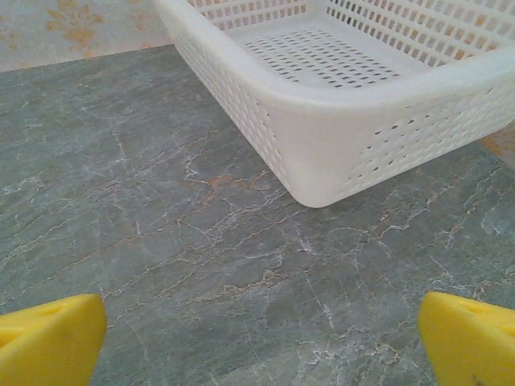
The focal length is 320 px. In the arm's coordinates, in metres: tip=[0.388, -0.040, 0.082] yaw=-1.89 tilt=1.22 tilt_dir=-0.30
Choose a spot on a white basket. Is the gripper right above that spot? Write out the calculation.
White basket: pixel (349, 92)
Spot straight below the gripper: (269, 371)
Gap right in the image ≈ 0.031 m
Gap up in the image ≈ 0.053 m
Image right, in the arm's axes = (cos(yaw), sin(yaw)) = (cos(-1.89), sin(-1.89)) = (-0.314, -0.949)
Image up, in the arm's axes = (-sin(yaw), cos(yaw)) = (0.949, -0.314)
Move = gap right * image right + gap up * image up = 0.031 * (-0.314, -0.949) + 0.053 * (0.949, -0.314) = (0.041, -0.046) m
Target = tip + move = (0.388, -0.040) + (0.041, -0.046) = (0.429, -0.086) m
Distance to move = sqrt(0.041^2 + (-0.046)^2) = 0.062 m
Lined up (within 0.02 m)? 0.062 >= 0.02, so no
